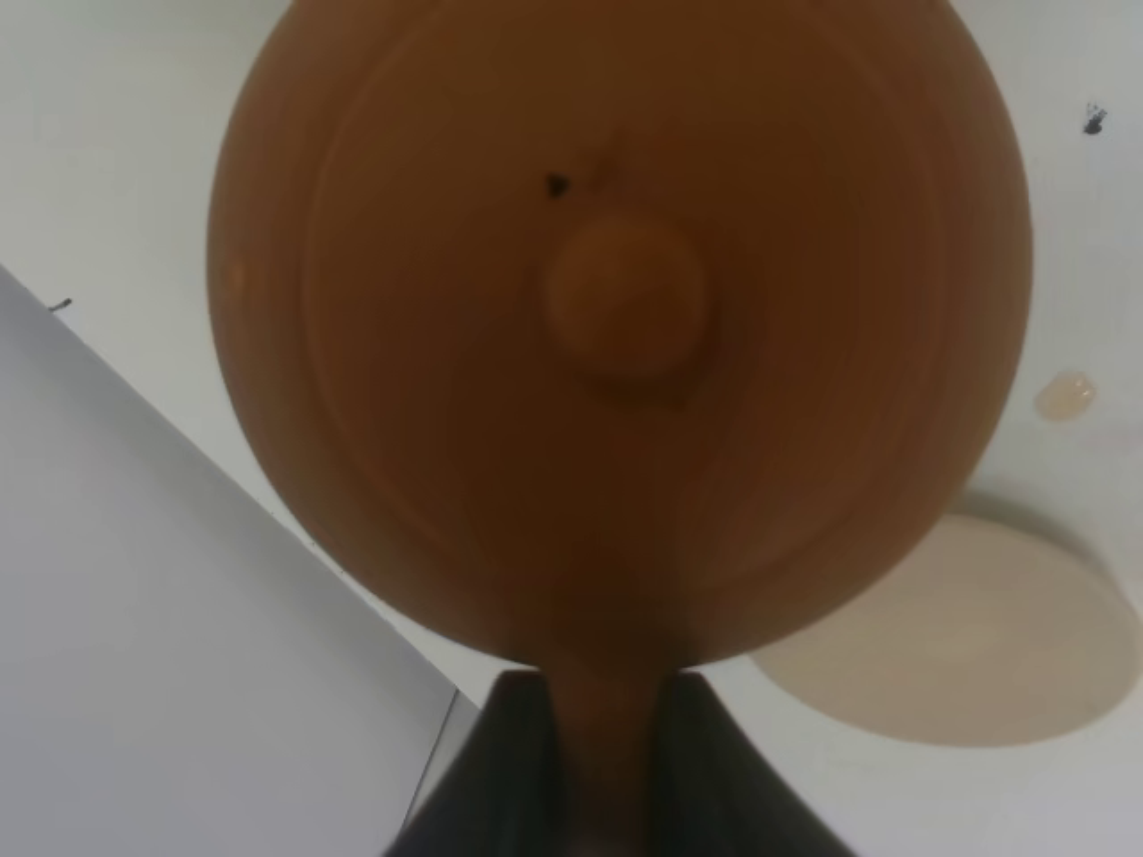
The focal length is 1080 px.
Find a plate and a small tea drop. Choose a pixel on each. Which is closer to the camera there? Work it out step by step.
Plate: pixel (974, 634), depth: about 27.0 cm
Small tea drop: pixel (1070, 391), depth: about 22.2 cm
Depths: 22.2 < 27.0
Closer: small tea drop
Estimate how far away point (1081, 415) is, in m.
0.226
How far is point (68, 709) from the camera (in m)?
0.308
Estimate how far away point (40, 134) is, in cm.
24.8
